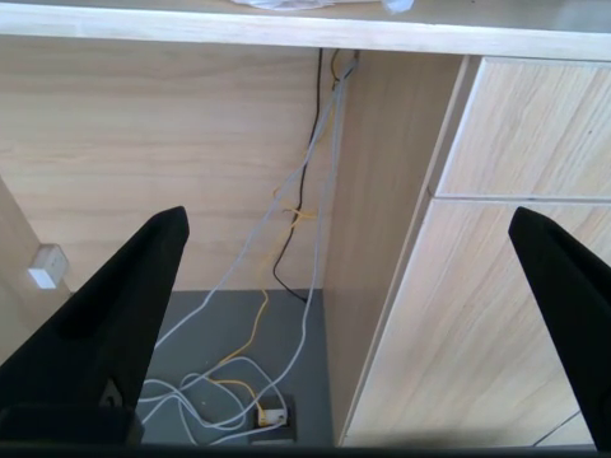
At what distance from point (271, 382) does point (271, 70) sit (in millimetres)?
732

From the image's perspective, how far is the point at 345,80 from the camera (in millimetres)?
771

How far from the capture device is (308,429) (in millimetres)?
1013

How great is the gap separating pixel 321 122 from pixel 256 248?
1.352 ft

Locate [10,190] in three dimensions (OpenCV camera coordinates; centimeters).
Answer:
(-64.9, -8.5, 97.8)

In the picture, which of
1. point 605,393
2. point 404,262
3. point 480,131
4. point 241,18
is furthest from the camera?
point 404,262

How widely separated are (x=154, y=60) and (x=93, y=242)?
53.0 cm

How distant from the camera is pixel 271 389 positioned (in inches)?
41.80

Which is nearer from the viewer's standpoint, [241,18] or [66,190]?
[241,18]

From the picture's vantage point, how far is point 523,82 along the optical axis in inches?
11.62

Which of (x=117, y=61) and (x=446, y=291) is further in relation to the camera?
(x=117, y=61)

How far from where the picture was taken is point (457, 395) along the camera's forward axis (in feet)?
2.263

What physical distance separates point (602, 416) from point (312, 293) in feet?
3.789

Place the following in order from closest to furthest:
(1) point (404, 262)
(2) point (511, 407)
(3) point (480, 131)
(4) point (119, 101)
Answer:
(3) point (480, 131)
(1) point (404, 262)
(2) point (511, 407)
(4) point (119, 101)

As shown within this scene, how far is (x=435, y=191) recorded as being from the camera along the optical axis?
365mm

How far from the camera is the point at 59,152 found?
91.5cm

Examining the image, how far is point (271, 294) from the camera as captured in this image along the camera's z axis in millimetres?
1232

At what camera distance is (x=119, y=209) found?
3.379ft

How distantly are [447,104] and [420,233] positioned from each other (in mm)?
126

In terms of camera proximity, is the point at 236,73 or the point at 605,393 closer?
the point at 605,393

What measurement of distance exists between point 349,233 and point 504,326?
0.310 metres

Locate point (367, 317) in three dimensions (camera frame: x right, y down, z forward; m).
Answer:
(0.091, 0.131, 0.614)

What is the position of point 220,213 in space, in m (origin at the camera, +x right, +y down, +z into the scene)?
(-0.201, -0.034, 1.046)
